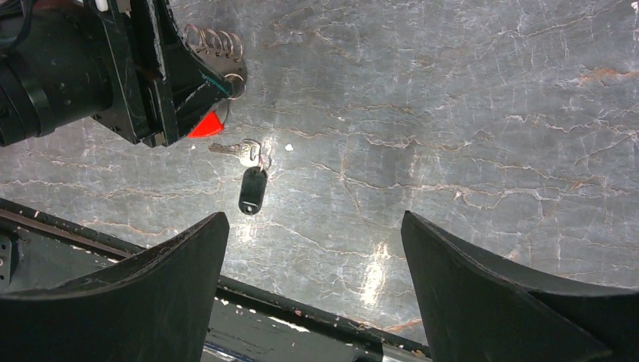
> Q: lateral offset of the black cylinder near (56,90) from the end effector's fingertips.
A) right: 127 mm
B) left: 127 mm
B
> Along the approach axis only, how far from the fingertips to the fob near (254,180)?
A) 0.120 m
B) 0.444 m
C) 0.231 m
A
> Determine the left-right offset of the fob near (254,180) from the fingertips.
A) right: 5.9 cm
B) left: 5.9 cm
B
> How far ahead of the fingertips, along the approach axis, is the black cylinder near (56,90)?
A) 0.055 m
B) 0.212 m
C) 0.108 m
A
